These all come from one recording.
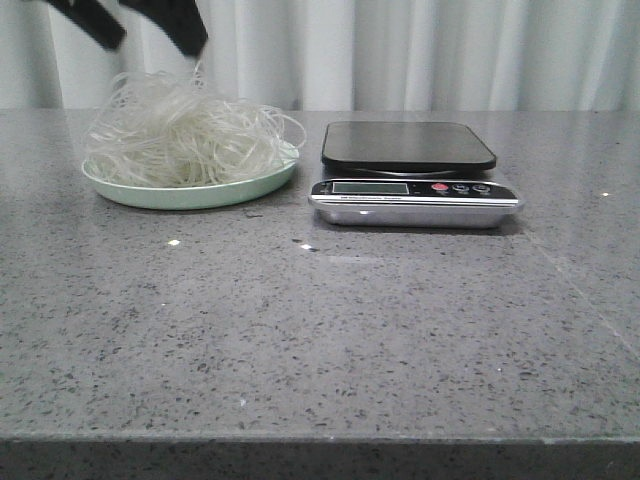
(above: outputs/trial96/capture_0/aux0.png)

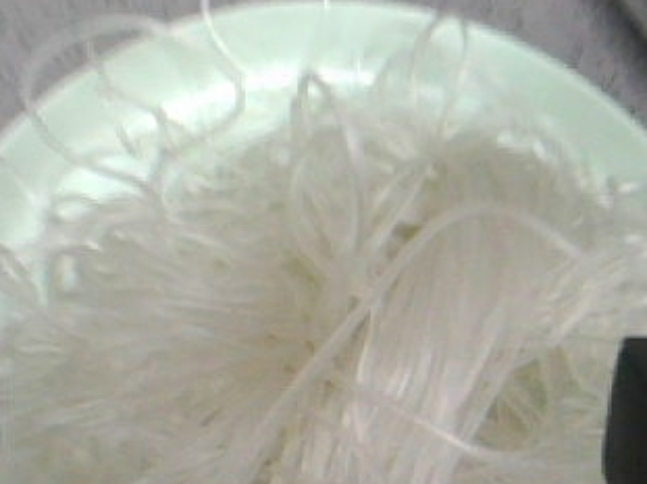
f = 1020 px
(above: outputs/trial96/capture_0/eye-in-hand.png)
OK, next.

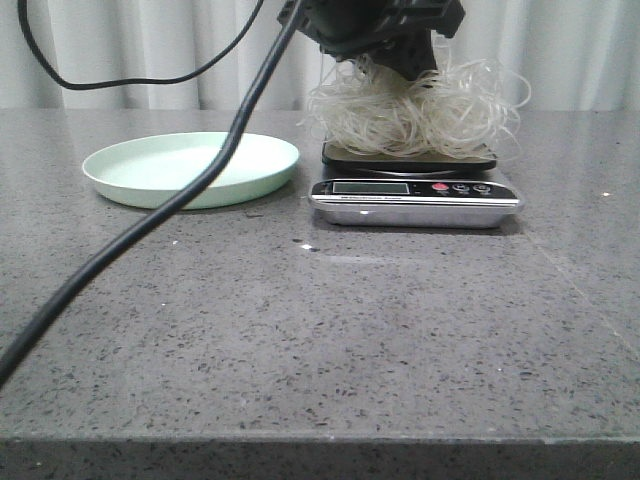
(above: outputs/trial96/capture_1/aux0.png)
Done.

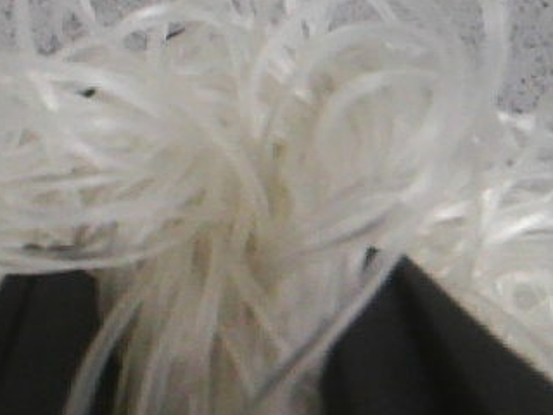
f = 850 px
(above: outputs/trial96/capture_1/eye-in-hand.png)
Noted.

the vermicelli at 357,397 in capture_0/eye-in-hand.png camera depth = 16.9 centimetres
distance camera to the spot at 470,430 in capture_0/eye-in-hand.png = 17.1 centimetres
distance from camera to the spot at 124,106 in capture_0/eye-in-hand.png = 24.2 centimetres
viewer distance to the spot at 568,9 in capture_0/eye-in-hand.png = 26.9 centimetres
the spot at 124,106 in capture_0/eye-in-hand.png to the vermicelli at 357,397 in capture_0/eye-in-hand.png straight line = 10.8 centimetres
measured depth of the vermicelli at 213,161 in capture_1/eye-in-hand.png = 12.0 centimetres
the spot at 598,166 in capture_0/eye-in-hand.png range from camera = 23.8 centimetres
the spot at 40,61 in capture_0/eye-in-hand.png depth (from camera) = 25.9 centimetres
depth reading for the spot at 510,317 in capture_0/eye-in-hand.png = 18.3 centimetres
